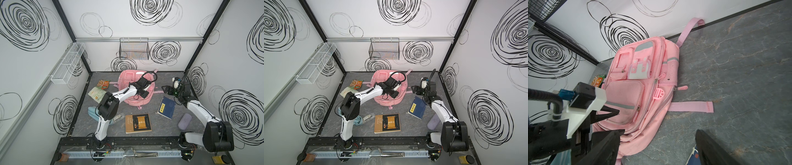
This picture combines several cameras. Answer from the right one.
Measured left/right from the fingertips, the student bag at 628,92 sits 0.099 metres left.
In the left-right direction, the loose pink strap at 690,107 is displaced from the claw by 0.096 metres right.
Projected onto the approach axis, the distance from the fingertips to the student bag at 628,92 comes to 0.214 metres.
